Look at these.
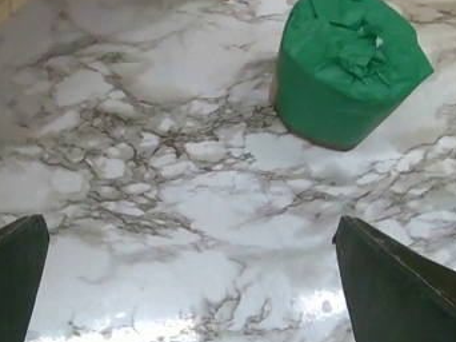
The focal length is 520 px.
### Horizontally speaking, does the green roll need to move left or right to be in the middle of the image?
Left.

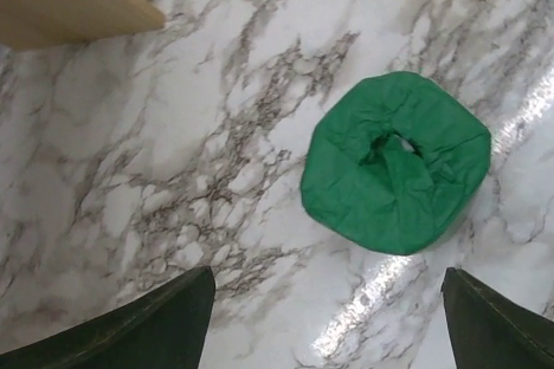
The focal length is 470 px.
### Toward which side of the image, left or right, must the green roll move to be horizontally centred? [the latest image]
Left.

